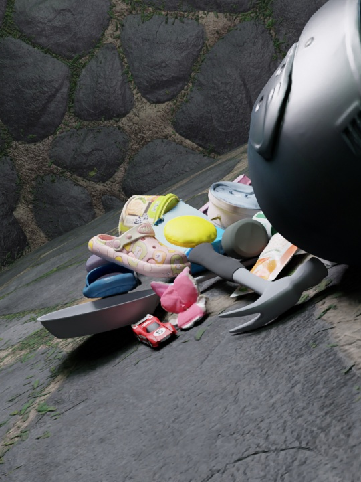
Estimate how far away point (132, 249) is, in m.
1.006
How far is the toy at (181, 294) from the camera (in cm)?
86.0
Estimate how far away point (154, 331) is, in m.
0.834
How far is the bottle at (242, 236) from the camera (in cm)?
95.4
